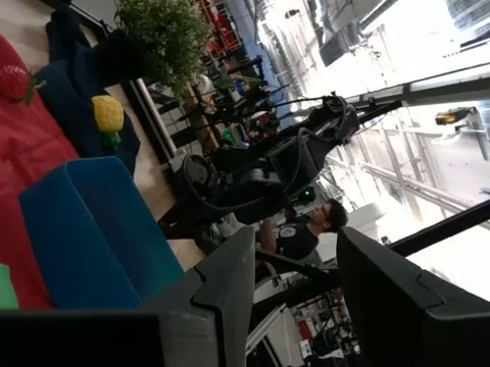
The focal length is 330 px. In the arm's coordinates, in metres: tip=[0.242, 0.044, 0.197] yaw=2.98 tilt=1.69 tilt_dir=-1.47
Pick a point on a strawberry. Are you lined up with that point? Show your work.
Strawberry: at (11, 81)
Where the gripper would land if it went straight down: left of the picture
Gap right in the picture: about -0.213 m, after correcting for the viewing angle (in raw pixels, the point is right of the landing spot)
Gap up in the picture: about 0.223 m
Picture right, in the arm's axes = (cos(yaw), sin(yaw)) = (cos(2.98), sin(2.98)) = (-0.987, 0.161)
Picture up, in the arm's axes = (-sin(yaw), cos(yaw)) = (-0.161, -0.987)
Move = gap right * picture right + gap up * picture up = -0.213 * (-0.987, 0.161) + 0.223 * (-0.161, -0.987) = (0.174, -0.254) m
Target = tip + move = (0.242, 0.044) + (0.174, -0.254) = (0.416, -0.210) m
Distance to move = sqrt(0.174^2 + (-0.254)^2) = 0.308 m
Lined up (within 0.02 m)? 0.308 >= 0.02, so no
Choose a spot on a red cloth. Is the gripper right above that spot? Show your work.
Red cloth: at (5, 142)
Where the gripper would land if it went straight down: left of the picture
Gap right in the picture: about -0.149 m, after correcting for the viewing angle (in raw pixels, the point is right of the landing spot)
Gap up in the picture: about 0.192 m
Picture right, in the arm's axes = (cos(yaw), sin(yaw)) = (cos(2.98), sin(2.98)) = (-0.987, 0.161)
Picture up, in the arm's axes = (-sin(yaw), cos(yaw)) = (-0.161, -0.987)
Move = gap right * picture right + gap up * picture up = -0.149 * (-0.987, 0.161) + 0.192 * (-0.161, -0.987) = (0.116, -0.213) m
Target = tip + move = (0.242, 0.044) + (0.116, -0.213) = (0.358, -0.169) m
Distance to move = sqrt(0.116^2 + (-0.213)^2) = 0.243 m
Lined up (within 0.02 m)? 0.243 >= 0.02, so no
